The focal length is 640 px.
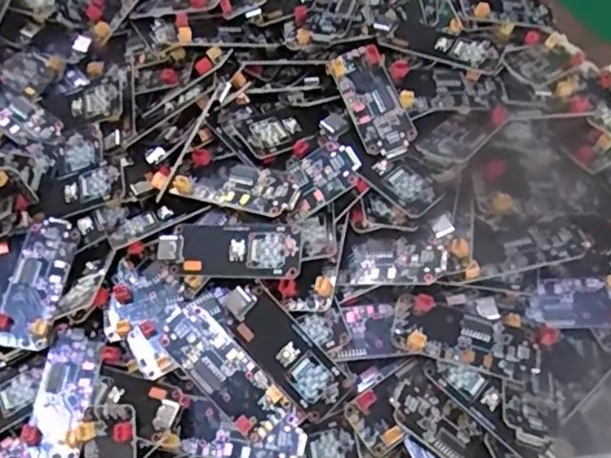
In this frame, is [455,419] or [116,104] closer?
[455,419]

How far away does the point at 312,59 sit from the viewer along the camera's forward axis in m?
0.27

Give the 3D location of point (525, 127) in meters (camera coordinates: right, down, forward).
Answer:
(0.086, -0.040, 0.252)

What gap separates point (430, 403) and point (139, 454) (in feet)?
0.32

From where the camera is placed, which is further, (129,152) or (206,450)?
(129,152)

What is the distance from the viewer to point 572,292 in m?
0.24

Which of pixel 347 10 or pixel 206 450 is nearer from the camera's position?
pixel 206 450

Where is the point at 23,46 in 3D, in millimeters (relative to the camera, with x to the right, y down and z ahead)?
(-130, -84, 296)

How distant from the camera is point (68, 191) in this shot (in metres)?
0.25

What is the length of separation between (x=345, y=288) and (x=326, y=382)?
0.03 meters

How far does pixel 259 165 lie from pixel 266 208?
0.065ft

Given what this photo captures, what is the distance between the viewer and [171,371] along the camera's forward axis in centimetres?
22.2

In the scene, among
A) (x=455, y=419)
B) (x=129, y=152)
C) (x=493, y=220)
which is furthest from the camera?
(x=129, y=152)

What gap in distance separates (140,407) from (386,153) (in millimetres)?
121

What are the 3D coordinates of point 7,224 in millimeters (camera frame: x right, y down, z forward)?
(-113, -2, 243)

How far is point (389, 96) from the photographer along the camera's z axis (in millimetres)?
239

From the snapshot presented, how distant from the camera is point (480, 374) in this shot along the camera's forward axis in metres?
0.21

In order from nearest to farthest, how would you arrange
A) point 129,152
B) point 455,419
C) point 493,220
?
1. point 455,419
2. point 493,220
3. point 129,152

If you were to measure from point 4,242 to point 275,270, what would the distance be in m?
0.11

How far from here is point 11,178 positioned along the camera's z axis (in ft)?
0.80

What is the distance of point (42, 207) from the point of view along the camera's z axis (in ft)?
0.83

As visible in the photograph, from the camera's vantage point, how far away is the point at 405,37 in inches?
10.27

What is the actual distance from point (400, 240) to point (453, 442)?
0.07m
